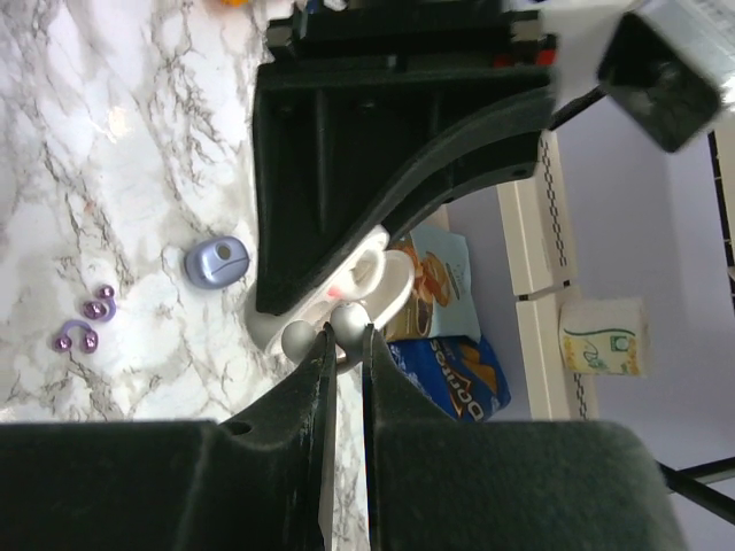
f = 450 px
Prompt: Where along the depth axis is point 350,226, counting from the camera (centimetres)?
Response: That's 15.8 centimetres.

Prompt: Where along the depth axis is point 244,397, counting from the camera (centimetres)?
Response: That's 45.9 centimetres.

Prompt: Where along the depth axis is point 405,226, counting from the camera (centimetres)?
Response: That's 18.9 centimetres.

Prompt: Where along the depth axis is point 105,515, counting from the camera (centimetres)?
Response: That's 3.0 centimetres.

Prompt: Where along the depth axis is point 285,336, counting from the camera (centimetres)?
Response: That's 15.0 centimetres.

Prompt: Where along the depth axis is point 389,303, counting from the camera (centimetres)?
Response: That's 17.5 centimetres.

